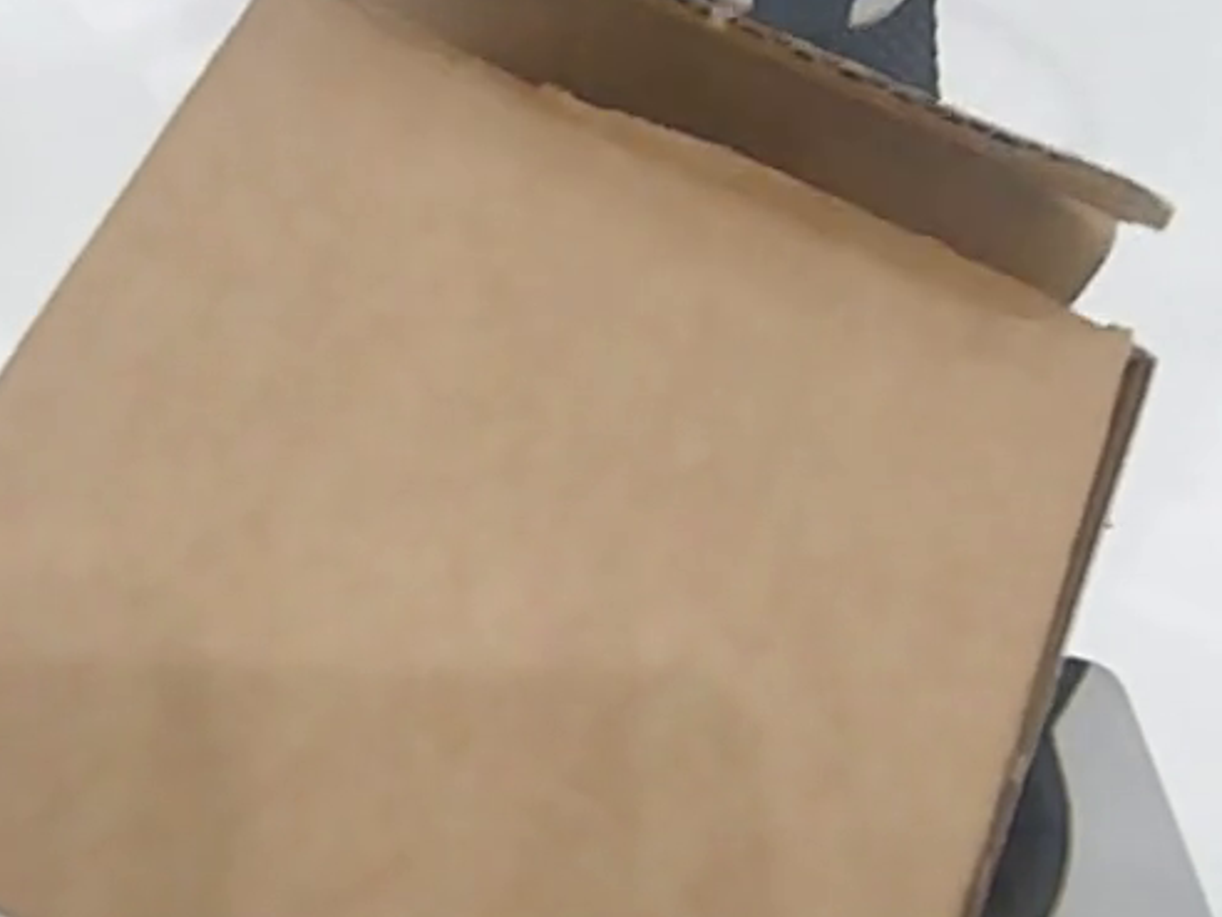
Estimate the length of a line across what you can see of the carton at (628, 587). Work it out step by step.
Real size ~ 8.4 cm
Edges: (42, 310), (1019, 772)
Apparent size = sqrt((1019 - 42)**2 + (772 - 310)**2) = 1081 px
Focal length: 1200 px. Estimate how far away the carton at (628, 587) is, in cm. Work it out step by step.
Depth = focal length * real size / apparent size = 1200 * 8.4 / 1081 = 9.3 cm
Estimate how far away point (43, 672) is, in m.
0.084
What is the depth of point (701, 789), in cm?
8.6
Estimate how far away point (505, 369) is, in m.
0.093
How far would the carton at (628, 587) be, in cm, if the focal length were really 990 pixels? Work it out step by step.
Depth = focal length * real size / apparent size = 990 * 8.4 / 1081 = 7.7 cm
